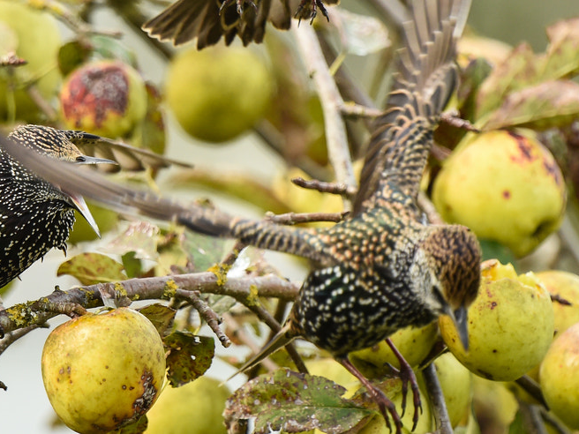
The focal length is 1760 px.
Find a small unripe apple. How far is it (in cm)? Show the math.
Position in the image: (502, 190)
Edges: (442, 167), (564, 214)
Apparent size = sqrt((564 - 442)^2 + (214 - 167)^2) = 131 px
Actual size: about 6.6 cm
Depth = focal length * actual size / apparent size = 1760 * 6.6 / 131 = 88.7 cm
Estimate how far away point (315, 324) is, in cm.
76.1
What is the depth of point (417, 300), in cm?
75.5
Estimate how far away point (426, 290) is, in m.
0.756
